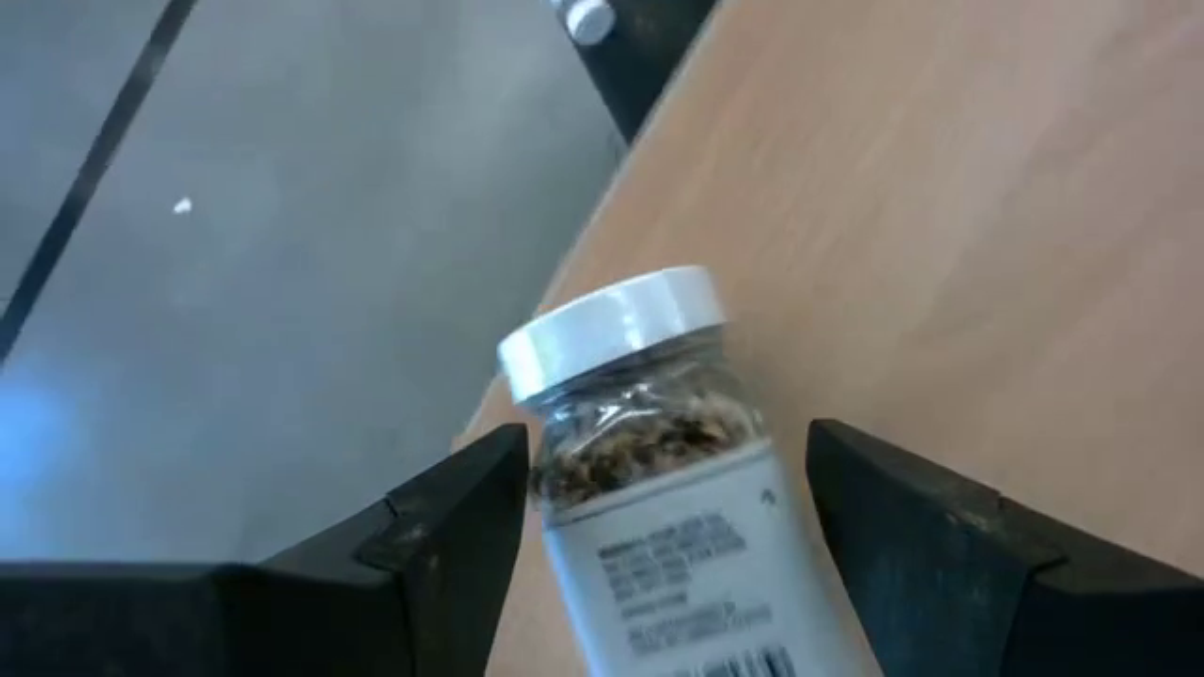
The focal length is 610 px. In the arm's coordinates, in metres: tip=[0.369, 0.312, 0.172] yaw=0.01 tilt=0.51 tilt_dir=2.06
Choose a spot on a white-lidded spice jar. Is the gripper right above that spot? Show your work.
White-lidded spice jar: pixel (648, 461)
Where the gripper would land: (662, 450)
Error right in the picture ≈ 0.003 m
Error up in the picture ≈ 0.001 m
Picture right, in the arm's axes = (cos(yaw), sin(yaw)) = (cos(0.01), sin(0.01)) = (1.000, 0.010)
Picture up, in the arm's axes = (-sin(yaw), cos(yaw)) = (-0.010, 1.000)
Move = error right × picture right + error up × picture up = 0.003 × (1.000, 0.010) + 0.001 × (-0.010, 1.000) = (0.003, 0.001) m
New position = tip + move = (0.369, 0.312) + (0.003, 0.001) = (0.372, 0.313) m
Length of the move = √(0.003² + 0.001²) = 0.003 m
Lined up (within 0.02 m)? 0.003 < 0.02, so yes
